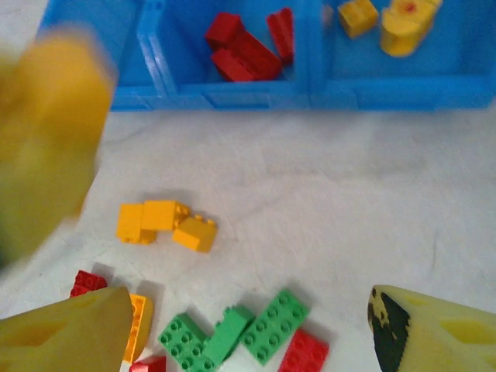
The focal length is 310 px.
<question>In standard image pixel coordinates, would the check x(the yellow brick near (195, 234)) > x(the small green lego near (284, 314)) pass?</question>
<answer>no</answer>
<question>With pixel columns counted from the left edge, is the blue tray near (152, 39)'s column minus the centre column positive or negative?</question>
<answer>negative</answer>
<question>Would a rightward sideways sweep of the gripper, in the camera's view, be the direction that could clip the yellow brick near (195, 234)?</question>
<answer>no</answer>
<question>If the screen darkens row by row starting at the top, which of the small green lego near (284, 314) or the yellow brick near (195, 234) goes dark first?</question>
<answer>the yellow brick</answer>
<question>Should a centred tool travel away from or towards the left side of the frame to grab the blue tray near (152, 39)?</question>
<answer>towards</answer>
